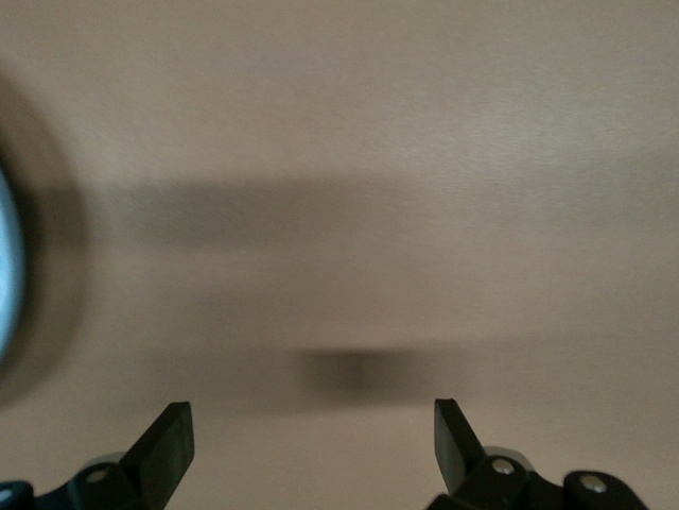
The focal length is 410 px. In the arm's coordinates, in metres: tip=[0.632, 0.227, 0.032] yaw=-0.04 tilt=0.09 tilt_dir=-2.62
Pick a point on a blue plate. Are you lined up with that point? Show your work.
Blue plate: at (13, 268)
Going straight down, the gripper lands at: (323, 370)
Error right in the picture ≈ -0.139 m
Error up in the picture ≈ 0.052 m
Picture right, in the arm's axes = (cos(yaw), sin(yaw)) = (cos(-0.04), sin(-0.04)) = (0.999, -0.040)
Picture up, in the arm's axes = (-sin(yaw), cos(yaw)) = (0.040, 0.999)
Move = error right · picture right + error up · picture up = -0.139 · (0.999, -0.040) + 0.052 · (0.040, 0.999) = (-0.137, 0.058) m
Goal = tip + move = (0.632, 0.227) + (-0.137, 0.058) = (0.495, 0.285) m
Length of the move = √((-0.137)² + 0.058²) = 0.149 m
Lined up (within 0.02 m)? 0.149 ≥ 0.02, so no
